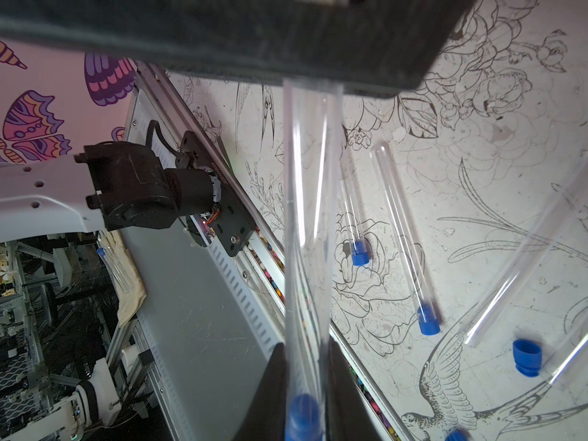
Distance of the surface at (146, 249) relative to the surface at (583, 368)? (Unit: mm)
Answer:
They're about 664mm apart.
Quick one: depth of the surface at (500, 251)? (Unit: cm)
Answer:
Its depth is about 17.9cm.
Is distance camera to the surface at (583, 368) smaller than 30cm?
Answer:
yep
